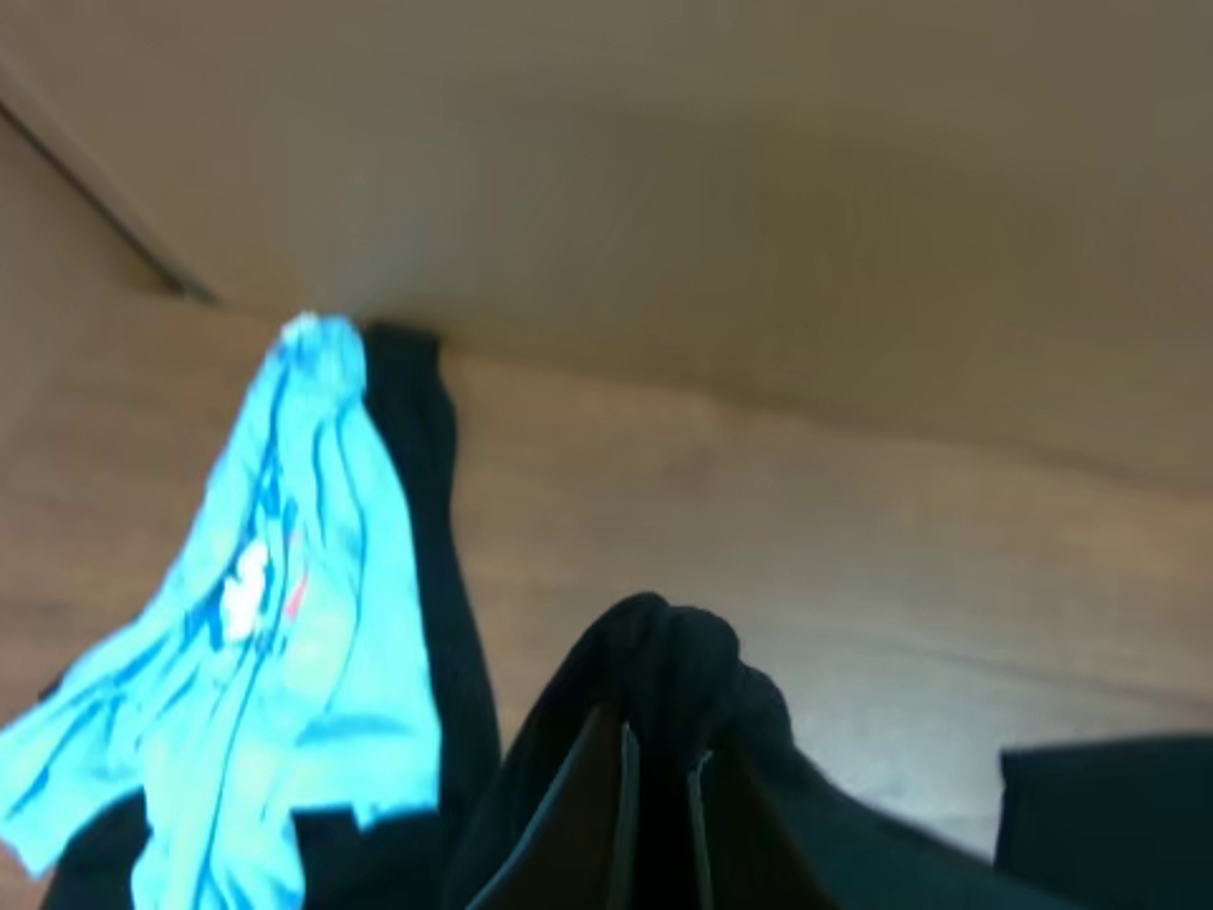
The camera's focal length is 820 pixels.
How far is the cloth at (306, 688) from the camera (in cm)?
50.5
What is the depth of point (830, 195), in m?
0.411
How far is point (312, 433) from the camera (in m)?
0.565
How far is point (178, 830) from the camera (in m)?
0.439
